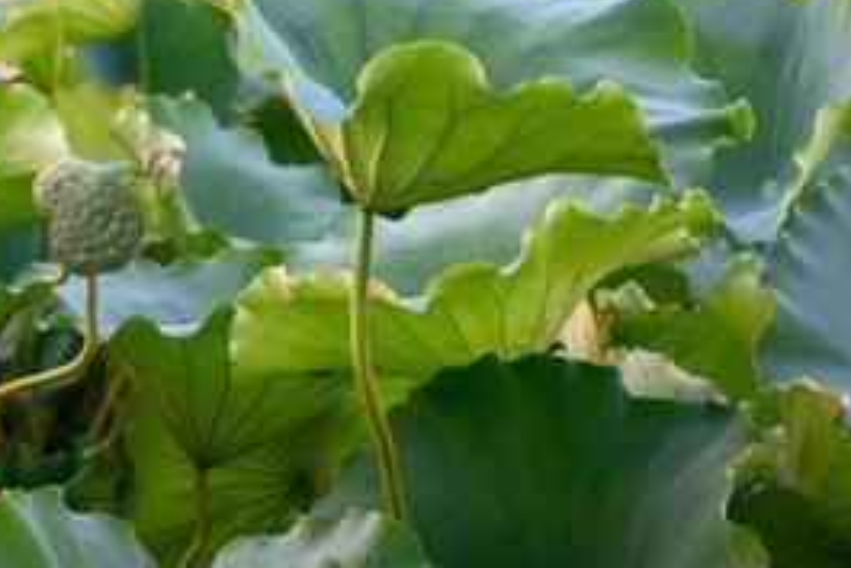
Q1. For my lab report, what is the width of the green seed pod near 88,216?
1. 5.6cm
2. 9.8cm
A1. 2

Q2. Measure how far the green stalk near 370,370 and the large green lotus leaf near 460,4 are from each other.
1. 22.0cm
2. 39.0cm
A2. 2

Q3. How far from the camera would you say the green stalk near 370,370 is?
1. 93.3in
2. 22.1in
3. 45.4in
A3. 1

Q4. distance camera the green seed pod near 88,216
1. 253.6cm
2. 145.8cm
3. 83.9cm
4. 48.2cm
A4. 1

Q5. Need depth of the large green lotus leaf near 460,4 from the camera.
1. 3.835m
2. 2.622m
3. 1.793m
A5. 2

